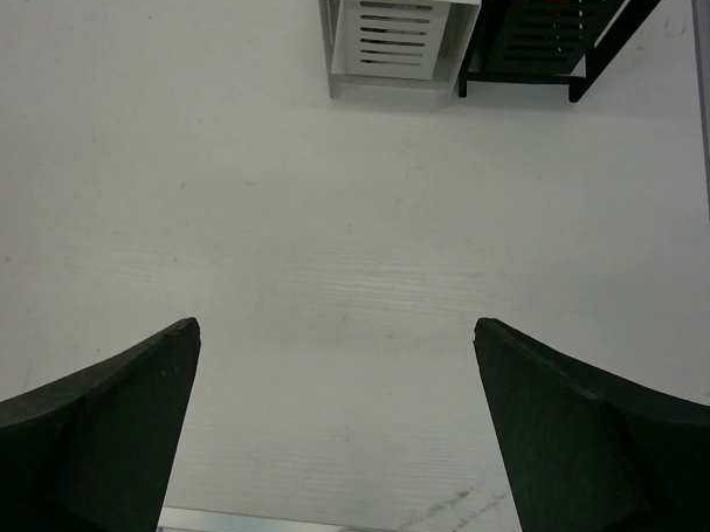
Input: Along the line the hand is pointing, how far ahead of the fingertips does the black plastic bin @ [542, 21] lie?
Output: 25.7 cm
Input: Work out how far the pale slotted bin @ [397, 35] is from the camera's viewpoint.
Output: 34.0 cm
Input: If I wanted my jaws lined up with the pale slotted bin @ [397, 35], how far would I slide sideways?
Output: right 4.6 cm
